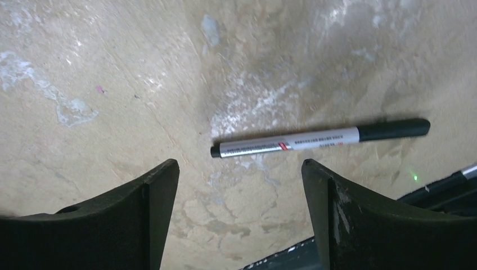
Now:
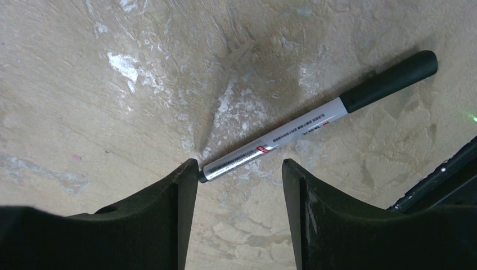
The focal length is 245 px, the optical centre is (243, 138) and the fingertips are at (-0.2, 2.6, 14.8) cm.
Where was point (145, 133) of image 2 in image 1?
[187, 94]
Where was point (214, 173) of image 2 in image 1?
[229, 152]
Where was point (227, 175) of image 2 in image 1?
[232, 158]
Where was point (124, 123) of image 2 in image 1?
[174, 78]
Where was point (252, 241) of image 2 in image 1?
[212, 225]
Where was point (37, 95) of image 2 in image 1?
[107, 16]
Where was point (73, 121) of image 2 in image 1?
[124, 55]
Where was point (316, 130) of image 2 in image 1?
[330, 146]
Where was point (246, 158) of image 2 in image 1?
[265, 149]
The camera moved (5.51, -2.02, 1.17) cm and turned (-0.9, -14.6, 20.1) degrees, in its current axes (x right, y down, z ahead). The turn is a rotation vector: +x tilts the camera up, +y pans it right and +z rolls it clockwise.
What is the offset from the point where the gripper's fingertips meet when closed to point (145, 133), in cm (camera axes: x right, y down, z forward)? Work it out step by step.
Same point in image 1: (187, 94)
Lens distortion: small
Corrected for the turn = (187, 94) rotated by (0.9, 14.6, -20.1) degrees = (237, 102)
Disparity in x = 237 - 145 = 92 px
Pixels from centre = 237 - 243 = -6 px
Depth = (focal length * move right - pixels from centre * move ahead) / disparity = (245 * 5.51 - (-6) * 1.17) / 92 = (1349.95 - (-7.02)) / 92 = 1356.97 / 92 = 14.7 cm
Right of the camera = (x - centre x) * depth / focal length = (145 - 243) * 14.7 / 245 = -5.9 cm
Down from the camera = (y - centre y) * depth / focal length = (133 - 138) * 14.7 / 245 = -0.3 cm
Offset = (right, down, depth) - fingertips = (-5.9, -0.3, 14.7) - (-0.2, 2.6, 14.8) = (-5.7, -2.9, -0.1) cm
Between the fingers? no
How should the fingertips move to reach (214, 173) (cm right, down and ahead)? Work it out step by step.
Same point in image 1: (229, 152)
Lens distortion: small
Corrected for the turn = (229, 152) rotated by (0.9, 14.6, -20.1) degrees = (296, 141)
Disparity in x = 296 - 214 = 82 px
Pixels from centre = 296 - 243 = 53 px
Depth = (focal length * move right - pixels from centre * move ahead) / disparity = (245 * 5.51 - 53 * 1.17) / 82 = (1349.95 - 62.01) / 82 = 1287.94 / 82 = 15.7 cm
Right of the camera = (x - centre x) * depth / focal length = (214 - 243) * 15.7 / 245 = -1.9 cm
Down from the camera = (y - centre y) * depth / focal length = (173 - 138) * 15.7 / 245 = 2.2 cm
Offset = (right, down, depth) - fingertips = (-1.9, 2.2, 15.7) - (-0.2, 2.6, 14.8) = (-1.7, -0.4, 0.9) cm
Between the fingers? maybe
